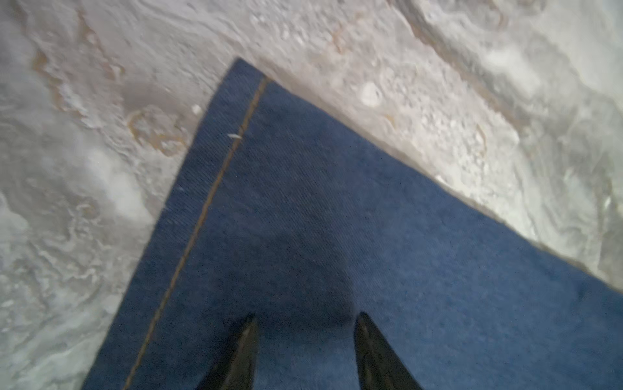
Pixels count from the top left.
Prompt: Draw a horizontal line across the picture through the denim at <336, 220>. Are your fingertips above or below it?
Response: In the picture, the fingertips are below the denim at <336, 220>.

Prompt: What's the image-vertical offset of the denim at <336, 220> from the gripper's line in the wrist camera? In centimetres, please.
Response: The denim at <336, 220> is 3.5 cm up.

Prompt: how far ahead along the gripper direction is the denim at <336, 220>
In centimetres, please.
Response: Around 2.6 cm to go.

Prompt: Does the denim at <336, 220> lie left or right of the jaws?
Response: Confirmed: right.

